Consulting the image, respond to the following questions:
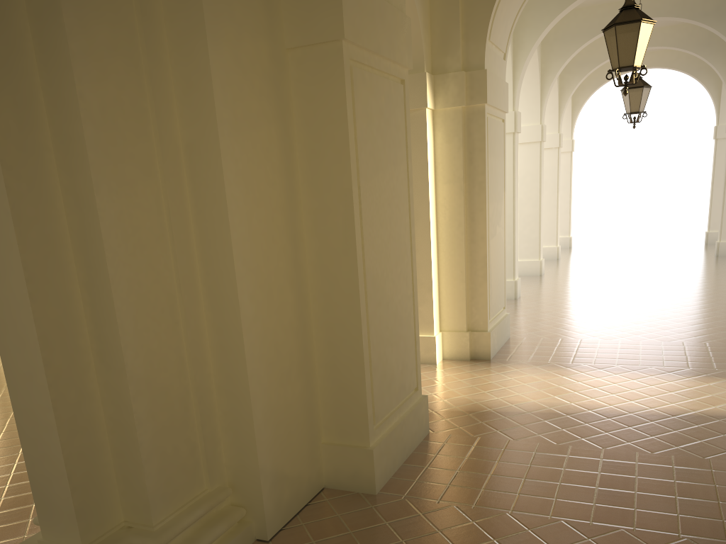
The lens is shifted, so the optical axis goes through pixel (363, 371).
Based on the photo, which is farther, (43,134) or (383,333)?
(383,333)

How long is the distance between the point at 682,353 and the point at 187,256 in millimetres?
7527

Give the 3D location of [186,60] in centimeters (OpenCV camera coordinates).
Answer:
(-111, -194, 388)

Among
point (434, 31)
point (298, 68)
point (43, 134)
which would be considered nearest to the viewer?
point (43, 134)

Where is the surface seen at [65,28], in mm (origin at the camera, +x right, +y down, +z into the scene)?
(-1564, -1801, 3264)

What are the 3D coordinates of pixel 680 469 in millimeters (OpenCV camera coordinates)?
(2780, 866, 5428)

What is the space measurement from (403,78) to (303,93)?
1336 mm

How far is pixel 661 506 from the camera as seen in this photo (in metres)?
4.86

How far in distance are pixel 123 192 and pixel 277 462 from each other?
7.28 ft

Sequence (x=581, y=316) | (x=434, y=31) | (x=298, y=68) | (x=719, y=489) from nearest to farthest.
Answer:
(x=298, y=68)
(x=719, y=489)
(x=434, y=31)
(x=581, y=316)

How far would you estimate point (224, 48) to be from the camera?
394cm

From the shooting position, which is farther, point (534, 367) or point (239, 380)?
point (534, 367)

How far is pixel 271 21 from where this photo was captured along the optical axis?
4409mm

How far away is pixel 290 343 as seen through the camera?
4880mm

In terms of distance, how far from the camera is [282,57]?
15.0 feet

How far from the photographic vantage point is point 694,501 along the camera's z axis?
489 centimetres

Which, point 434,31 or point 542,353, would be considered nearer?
point 434,31

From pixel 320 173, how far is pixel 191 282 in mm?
1378

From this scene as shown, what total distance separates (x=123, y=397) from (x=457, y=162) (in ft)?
20.8

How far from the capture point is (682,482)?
521 centimetres

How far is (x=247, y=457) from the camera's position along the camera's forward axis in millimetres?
4577

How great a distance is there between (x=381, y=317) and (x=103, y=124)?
2647 millimetres

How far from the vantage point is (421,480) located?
5562 millimetres
